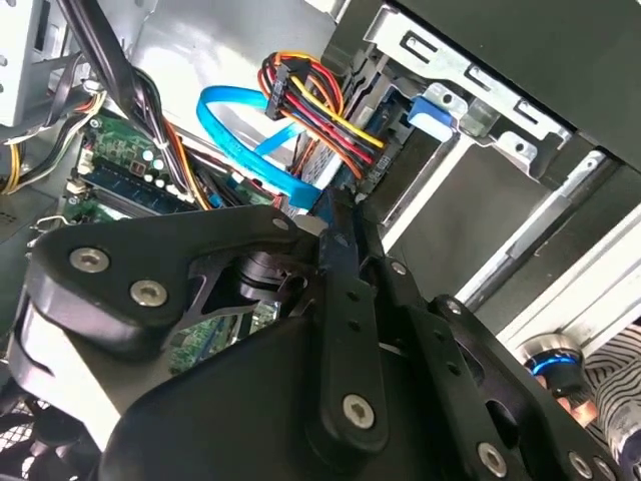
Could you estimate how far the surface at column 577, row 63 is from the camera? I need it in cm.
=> 12.3 centimetres, roughly.
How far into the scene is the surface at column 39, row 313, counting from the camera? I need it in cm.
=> I'd estimate 6.6 centimetres.
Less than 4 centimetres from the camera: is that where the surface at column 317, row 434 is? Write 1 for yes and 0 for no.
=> 0
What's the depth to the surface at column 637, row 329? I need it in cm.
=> Depth: 56.8 centimetres.
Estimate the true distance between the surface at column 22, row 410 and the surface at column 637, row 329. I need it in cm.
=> Approximately 74.2 centimetres.
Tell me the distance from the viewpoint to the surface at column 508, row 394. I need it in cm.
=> About 9.6 centimetres from the camera.
